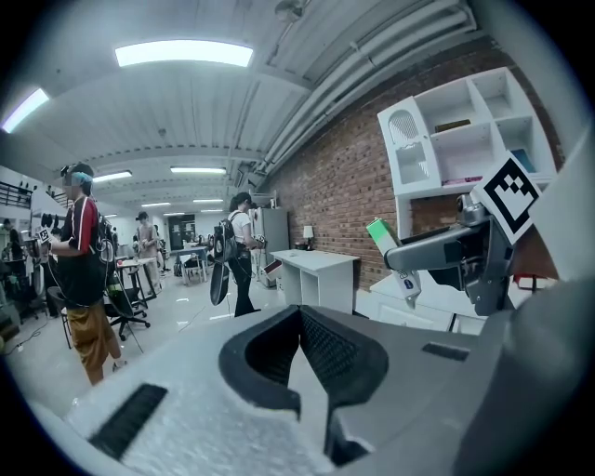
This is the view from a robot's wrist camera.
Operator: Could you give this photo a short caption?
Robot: Fisheye view of a busy robotics workspace
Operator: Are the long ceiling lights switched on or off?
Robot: Switched on
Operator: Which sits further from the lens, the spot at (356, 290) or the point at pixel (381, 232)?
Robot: spot at (356, 290)
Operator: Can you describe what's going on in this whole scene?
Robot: A fisheye view shows a bright indoor workspace with a brick wall, white furniture and long ceiling lights. Several people are standing around the room, some wearing backpacks. Gray gripper hardware fills the foreground, and another mechanical device with a black-and-white square marker is on the right.
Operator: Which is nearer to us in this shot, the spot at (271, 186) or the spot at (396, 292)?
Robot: spot at (396, 292)
